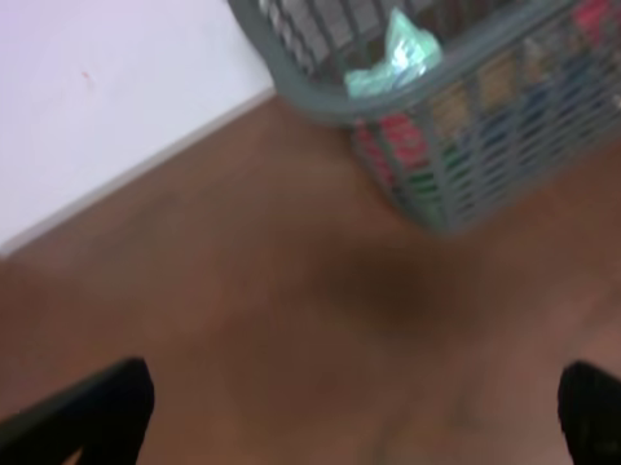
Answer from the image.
the spot at pixel (353, 194) distance from lens: 0.555 metres
the spot at pixel (141, 83) depth value: 0.643 metres
farther from lens, the spot at pixel (245, 100) or the spot at pixel (404, 384): the spot at pixel (245, 100)
distance the spot at pixel (141, 83) to the spot at pixel (26, 123): 0.170 metres
farther from camera (the spot at pixel (461, 357) vs the spot at pixel (26, 123)): the spot at pixel (26, 123)
distance camera to the spot at pixel (360, 101): 0.241 metres
